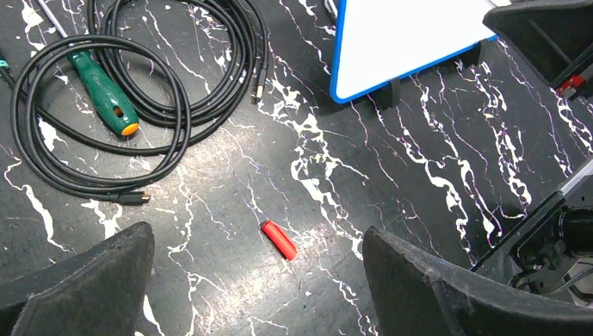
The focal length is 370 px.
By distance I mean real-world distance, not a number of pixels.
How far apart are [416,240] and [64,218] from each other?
13.98 inches

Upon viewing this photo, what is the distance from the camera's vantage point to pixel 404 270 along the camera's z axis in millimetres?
108

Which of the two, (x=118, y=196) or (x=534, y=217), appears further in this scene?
(x=534, y=217)

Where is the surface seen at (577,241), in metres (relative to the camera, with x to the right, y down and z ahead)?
(0.342, 0.091, 0.480)

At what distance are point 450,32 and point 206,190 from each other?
1.032 ft

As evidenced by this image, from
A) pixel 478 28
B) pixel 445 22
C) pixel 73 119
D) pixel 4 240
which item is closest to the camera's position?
pixel 4 240

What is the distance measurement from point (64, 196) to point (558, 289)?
53.2 cm

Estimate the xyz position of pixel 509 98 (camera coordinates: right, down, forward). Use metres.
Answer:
(0.285, -0.092, 0.530)

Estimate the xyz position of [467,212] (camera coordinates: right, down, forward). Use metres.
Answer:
(0.204, 0.054, 0.462)

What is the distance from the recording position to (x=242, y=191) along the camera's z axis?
35.7 cm

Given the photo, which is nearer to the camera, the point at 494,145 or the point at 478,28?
the point at 478,28

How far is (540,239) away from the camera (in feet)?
1.599

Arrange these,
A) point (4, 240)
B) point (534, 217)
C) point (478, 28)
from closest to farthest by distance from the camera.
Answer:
point (4, 240) < point (478, 28) < point (534, 217)

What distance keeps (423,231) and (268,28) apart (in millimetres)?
282

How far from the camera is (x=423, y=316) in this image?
0.096 meters

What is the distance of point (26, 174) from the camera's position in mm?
288

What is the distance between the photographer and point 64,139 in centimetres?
30.5

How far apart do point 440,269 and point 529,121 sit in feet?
1.729

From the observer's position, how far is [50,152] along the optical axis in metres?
0.291

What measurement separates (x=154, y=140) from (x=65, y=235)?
0.111m

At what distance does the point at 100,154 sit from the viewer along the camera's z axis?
0.314 metres

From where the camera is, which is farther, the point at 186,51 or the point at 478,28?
the point at 478,28

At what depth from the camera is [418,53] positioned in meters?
0.417
